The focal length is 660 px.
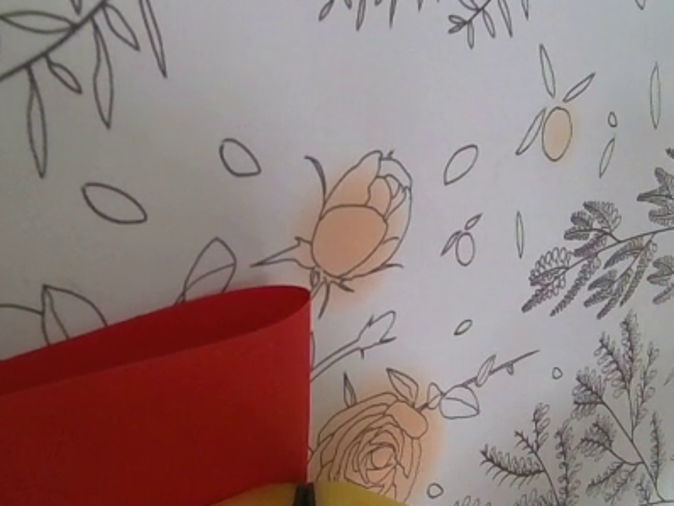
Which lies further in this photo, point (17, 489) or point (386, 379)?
point (386, 379)

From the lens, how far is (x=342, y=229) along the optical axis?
0.289ft

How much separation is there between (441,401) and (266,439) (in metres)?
0.039

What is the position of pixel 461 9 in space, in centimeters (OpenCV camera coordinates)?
(1.7, -3.4, 9.5)

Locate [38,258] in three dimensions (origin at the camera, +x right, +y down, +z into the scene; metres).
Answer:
(-0.029, 0.000, 0.062)

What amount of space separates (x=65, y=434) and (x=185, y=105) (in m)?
0.036

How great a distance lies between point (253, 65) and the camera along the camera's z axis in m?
0.074

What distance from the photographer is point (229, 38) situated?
0.071m

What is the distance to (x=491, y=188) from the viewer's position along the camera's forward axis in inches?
4.25

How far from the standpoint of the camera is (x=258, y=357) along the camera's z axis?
7.9cm

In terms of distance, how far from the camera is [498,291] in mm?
115

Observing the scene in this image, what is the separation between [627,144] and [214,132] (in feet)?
0.308

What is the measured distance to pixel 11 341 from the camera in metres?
0.062

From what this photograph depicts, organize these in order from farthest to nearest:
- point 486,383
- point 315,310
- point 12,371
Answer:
point 486,383 > point 315,310 > point 12,371

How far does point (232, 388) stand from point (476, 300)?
0.164ft

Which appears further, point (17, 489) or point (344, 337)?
point (344, 337)

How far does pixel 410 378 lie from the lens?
10.4 centimetres

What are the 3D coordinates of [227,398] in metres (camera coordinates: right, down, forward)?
(-0.013, 0.017, 0.077)

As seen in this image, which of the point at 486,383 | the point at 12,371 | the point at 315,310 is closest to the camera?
the point at 12,371

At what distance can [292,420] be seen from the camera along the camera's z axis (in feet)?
0.279

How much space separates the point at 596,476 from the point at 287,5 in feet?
0.445

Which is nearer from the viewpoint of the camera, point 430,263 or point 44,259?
point 44,259

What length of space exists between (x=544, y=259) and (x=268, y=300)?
0.062 meters
